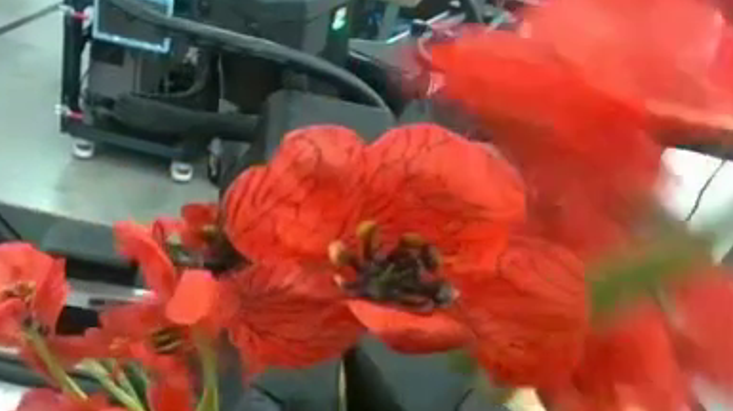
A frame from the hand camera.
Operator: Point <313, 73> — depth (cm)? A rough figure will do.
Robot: 25
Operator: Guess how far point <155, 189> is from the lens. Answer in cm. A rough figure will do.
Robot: 249
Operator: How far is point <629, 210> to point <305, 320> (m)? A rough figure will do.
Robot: 0.06
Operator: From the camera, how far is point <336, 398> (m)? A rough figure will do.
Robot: 0.07
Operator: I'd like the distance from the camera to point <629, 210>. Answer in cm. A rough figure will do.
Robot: 11
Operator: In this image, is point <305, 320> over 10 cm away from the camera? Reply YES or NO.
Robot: NO
